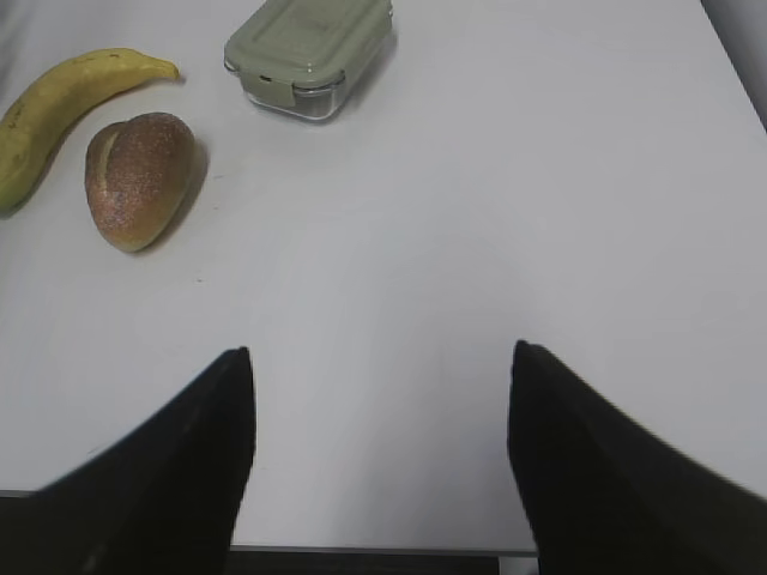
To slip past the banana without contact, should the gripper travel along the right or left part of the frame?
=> Right.
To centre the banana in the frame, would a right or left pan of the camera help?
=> Left.
